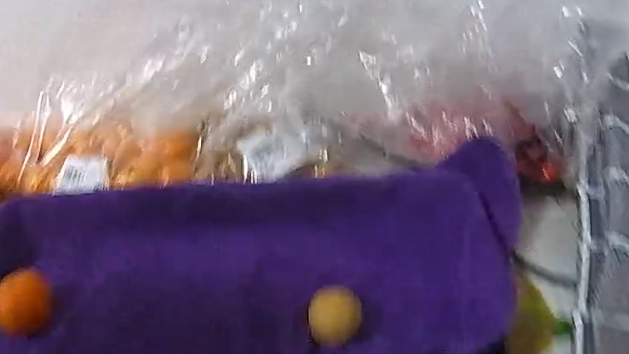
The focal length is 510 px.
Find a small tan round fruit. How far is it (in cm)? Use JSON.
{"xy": [337, 310], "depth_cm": 24.5}
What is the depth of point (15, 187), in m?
0.40
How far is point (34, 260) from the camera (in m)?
0.33
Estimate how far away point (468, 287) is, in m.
0.25
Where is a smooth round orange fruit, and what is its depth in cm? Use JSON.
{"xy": [23, 299], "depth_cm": 26.4}
